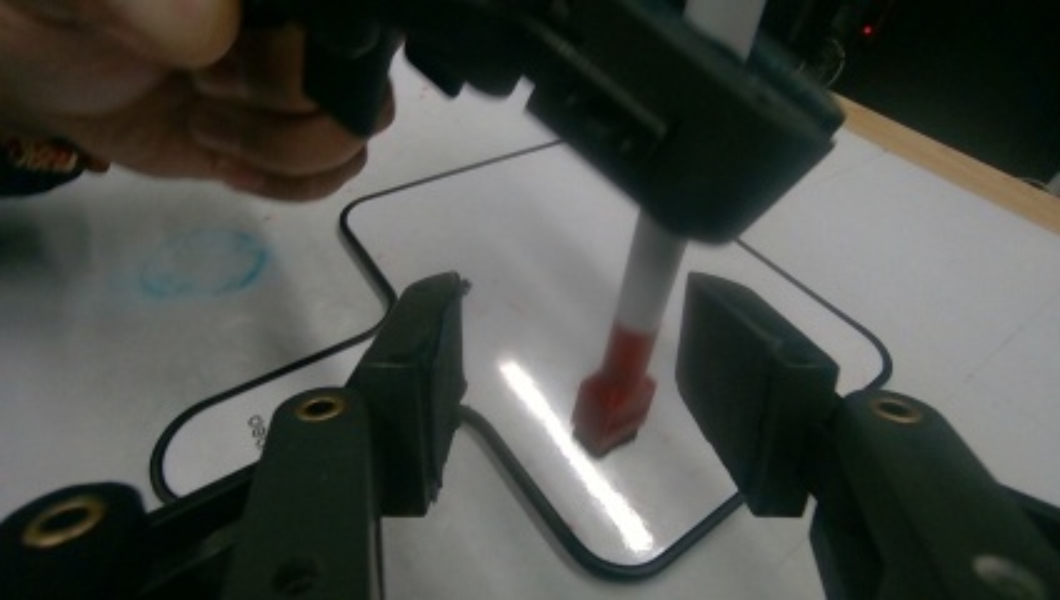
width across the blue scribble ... 49 mm
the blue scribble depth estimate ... 229 mm
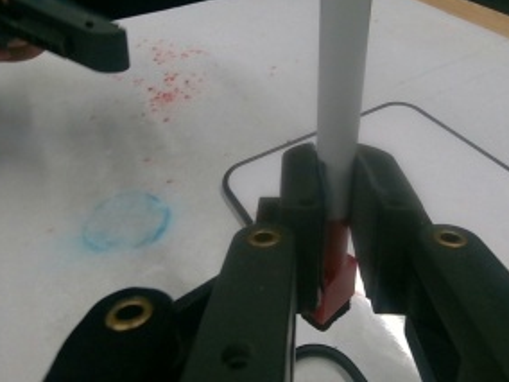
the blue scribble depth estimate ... 224 mm
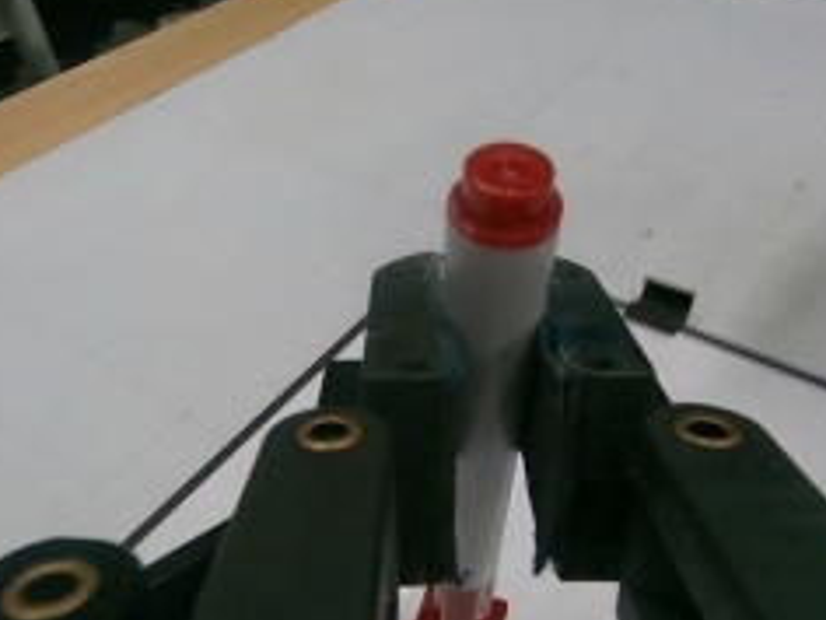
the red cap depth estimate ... 81 mm
